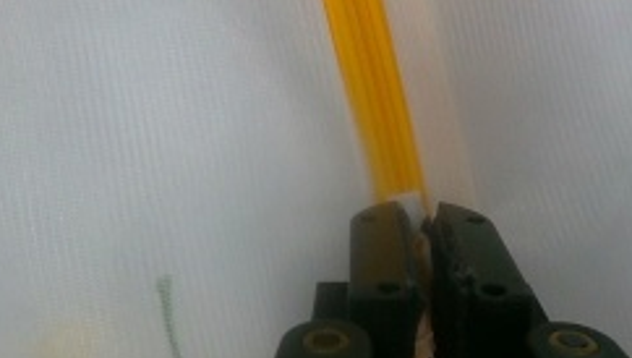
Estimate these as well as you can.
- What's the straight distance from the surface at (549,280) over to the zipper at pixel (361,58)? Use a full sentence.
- The estimated distance from the zipper at pixel (361,58) to the surface at (549,280) is 5.8 cm.
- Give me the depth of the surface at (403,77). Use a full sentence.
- The camera is separated from the surface at (403,77) by 11.2 cm.
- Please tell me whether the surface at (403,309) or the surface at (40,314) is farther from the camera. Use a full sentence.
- Of the pair the surface at (403,309) and the surface at (40,314), the one farther out is the surface at (40,314).
